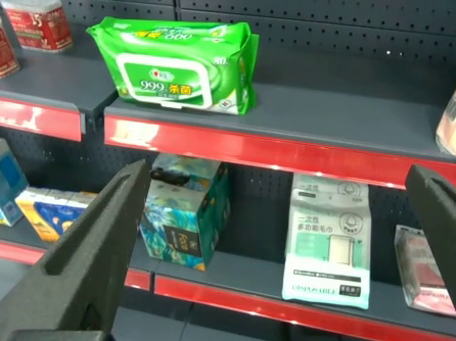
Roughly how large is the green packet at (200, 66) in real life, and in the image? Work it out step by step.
Real size ≈ 17.5 cm
Endpoints: (106, 63), (252, 68)
Size in the image = √((252 - 106)² + (68 - 63)²) = 146 px
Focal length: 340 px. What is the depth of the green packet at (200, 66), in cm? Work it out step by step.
Distance = focal length × real size / size in the image = 340 × 17.5 / 146 = 40.8 cm
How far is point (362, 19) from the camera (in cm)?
55.8
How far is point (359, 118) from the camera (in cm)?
44.7
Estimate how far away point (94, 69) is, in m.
0.50
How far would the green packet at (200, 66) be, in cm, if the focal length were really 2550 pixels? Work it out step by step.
Distance = focal length × real size / size in the image = 2550 × 17.5 / 146 = 305.7 cm
